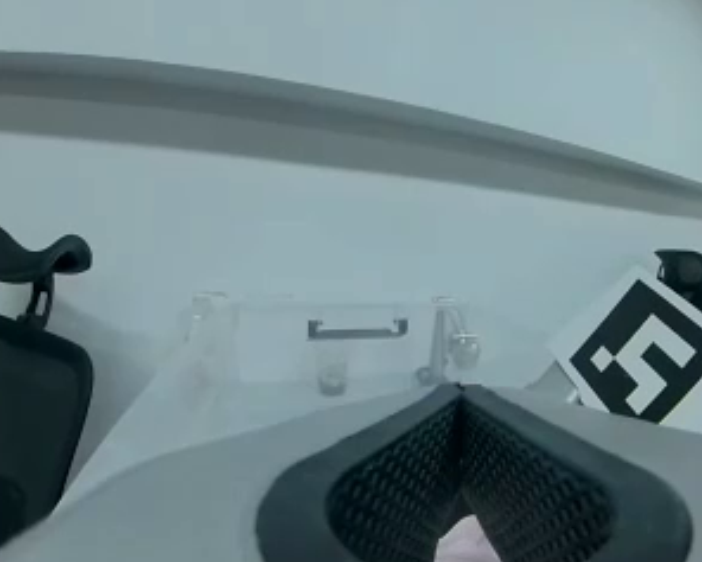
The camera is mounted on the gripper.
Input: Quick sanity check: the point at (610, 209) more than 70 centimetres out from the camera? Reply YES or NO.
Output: YES
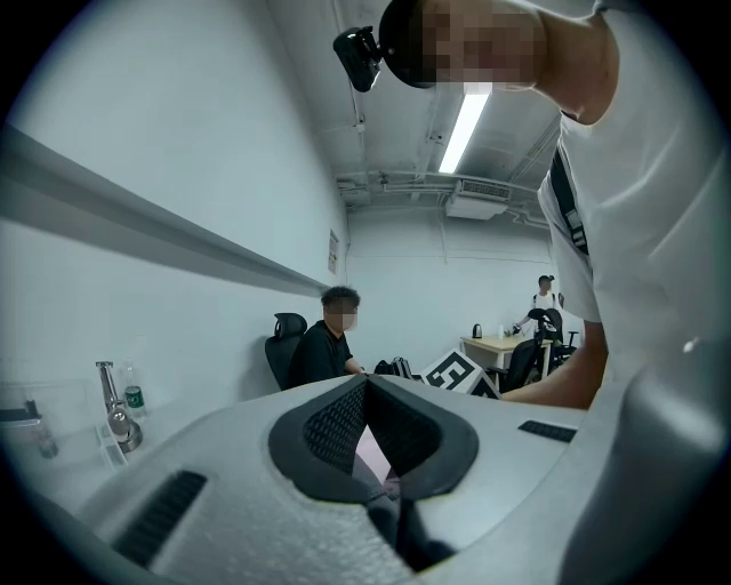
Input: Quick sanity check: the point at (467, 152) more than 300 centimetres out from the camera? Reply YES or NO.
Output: NO
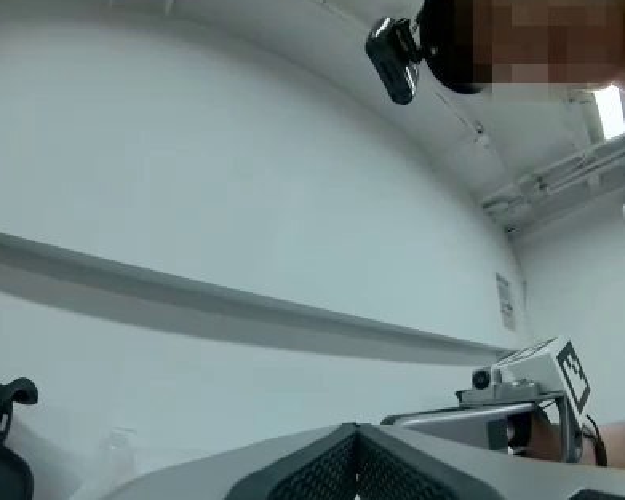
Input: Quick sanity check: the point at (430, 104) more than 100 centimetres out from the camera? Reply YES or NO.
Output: YES
